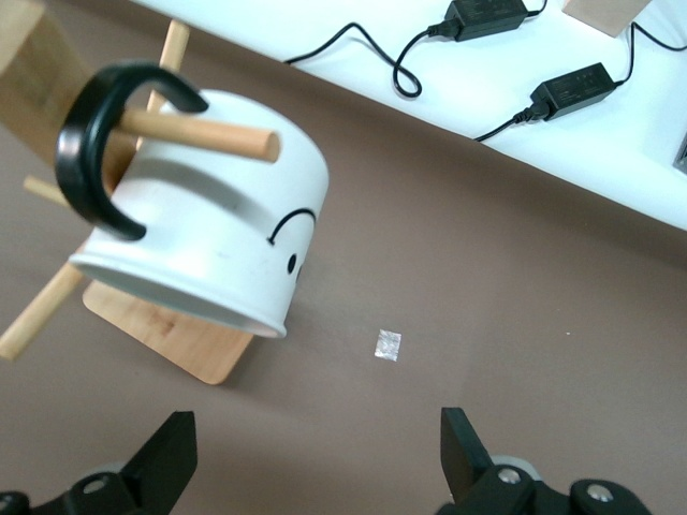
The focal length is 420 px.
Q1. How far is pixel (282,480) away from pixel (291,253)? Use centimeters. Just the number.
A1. 30.6

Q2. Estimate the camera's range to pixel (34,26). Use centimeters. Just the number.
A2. 11.4

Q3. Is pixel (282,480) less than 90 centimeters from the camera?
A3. yes

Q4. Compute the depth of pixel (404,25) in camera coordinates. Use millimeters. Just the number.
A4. 571

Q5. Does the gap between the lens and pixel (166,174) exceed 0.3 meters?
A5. no

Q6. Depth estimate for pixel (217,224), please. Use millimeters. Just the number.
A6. 156

